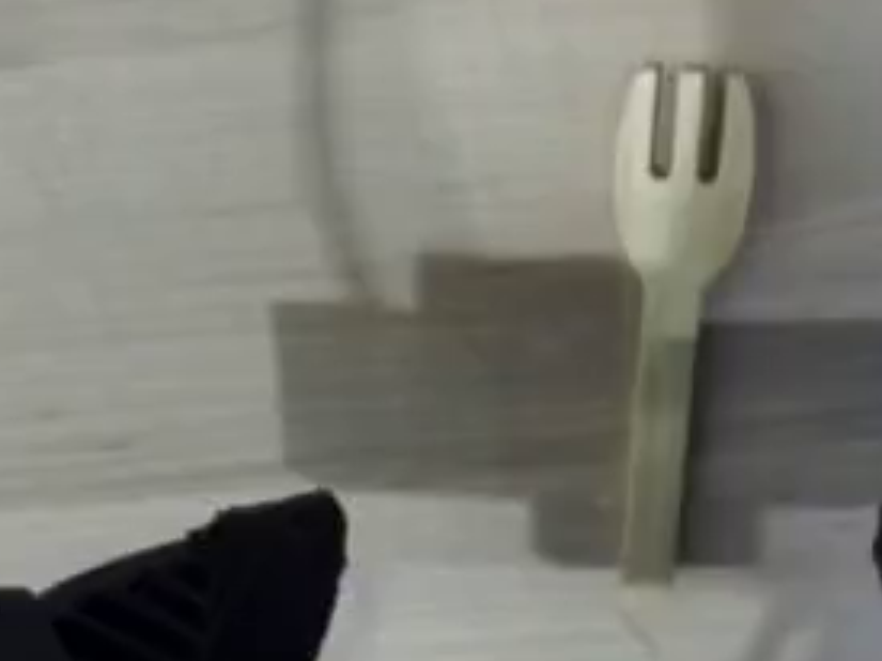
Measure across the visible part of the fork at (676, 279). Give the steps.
Real size ≈ 10.6 cm
Edges: (655, 583), (692, 64)
Size in the image = √((692 − 655)² + (583 − 64)²) = 520 px
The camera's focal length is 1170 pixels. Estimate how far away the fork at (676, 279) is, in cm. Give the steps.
Depth = focal length × real size / size in the image = 1170 × 10.6 / 520 = 23.9 cm
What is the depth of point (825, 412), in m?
0.23
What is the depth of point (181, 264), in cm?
22.9
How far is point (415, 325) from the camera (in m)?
0.23
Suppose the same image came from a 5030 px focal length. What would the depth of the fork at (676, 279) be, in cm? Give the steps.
Depth = focal length × real size / size in the image = 5030 × 10.6 / 520 = 102.5 cm
